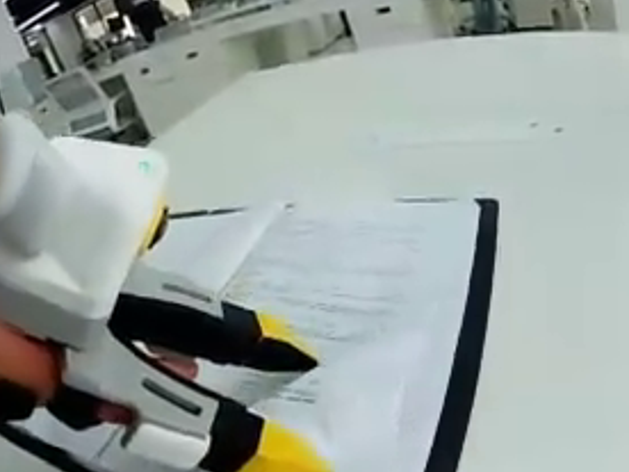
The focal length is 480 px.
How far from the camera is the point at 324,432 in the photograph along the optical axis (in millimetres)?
232

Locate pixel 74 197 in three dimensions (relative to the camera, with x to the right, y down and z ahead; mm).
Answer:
(-78, -14, 143)

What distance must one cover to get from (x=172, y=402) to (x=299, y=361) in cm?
10.8

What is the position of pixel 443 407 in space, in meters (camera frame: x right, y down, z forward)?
(0.071, 0.086, 0.237)

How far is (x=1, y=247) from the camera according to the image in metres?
0.138

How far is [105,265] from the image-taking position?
15.1 cm

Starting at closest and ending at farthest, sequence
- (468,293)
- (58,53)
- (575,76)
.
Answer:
(468,293) → (575,76) → (58,53)

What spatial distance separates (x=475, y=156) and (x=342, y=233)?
18.7cm

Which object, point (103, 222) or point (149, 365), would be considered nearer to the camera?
point (103, 222)

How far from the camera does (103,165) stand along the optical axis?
0.515ft

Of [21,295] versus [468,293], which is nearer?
[21,295]

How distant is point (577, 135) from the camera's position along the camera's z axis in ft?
1.540

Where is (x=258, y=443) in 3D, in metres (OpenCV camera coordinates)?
(-0.020, 0.084, 0.183)

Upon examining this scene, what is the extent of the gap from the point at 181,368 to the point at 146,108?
2938 mm

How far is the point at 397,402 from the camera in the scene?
0.239 meters

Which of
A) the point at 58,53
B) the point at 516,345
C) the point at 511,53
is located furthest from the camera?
the point at 58,53

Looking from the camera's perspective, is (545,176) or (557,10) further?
(557,10)

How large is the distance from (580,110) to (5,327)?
619 mm

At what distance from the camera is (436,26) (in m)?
2.430

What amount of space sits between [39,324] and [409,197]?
350 mm

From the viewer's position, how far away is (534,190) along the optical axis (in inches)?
15.71

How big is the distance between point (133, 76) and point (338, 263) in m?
2.867

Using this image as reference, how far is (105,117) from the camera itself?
301.8 cm
